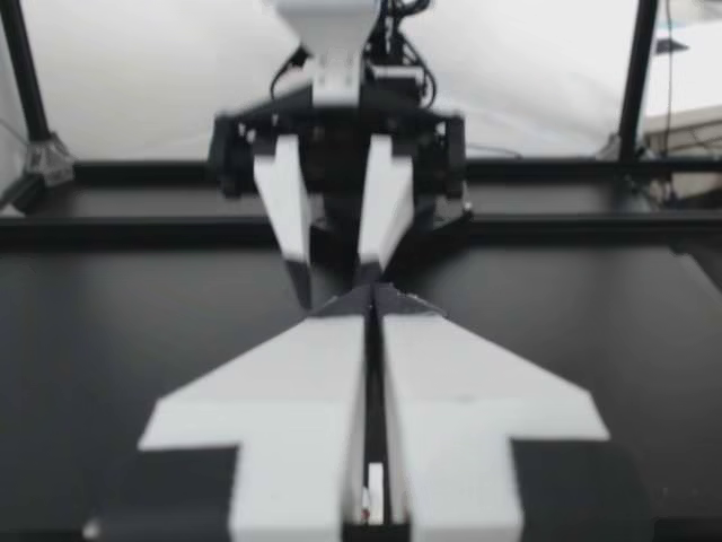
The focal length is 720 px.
Prompt: How far away does point (616, 308) sit from the point where this was shot?
Response: Around 64.1 cm.

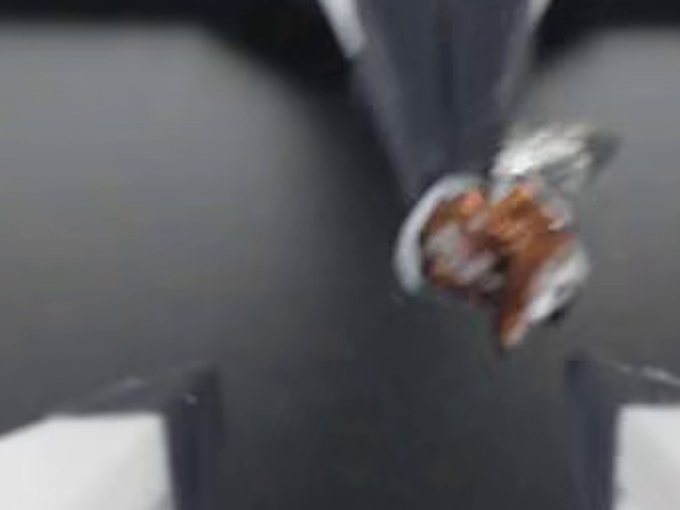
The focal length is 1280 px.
Prompt: How far away does point (577, 66) sit from the point where this was shot?
Response: Around 55.7 cm.

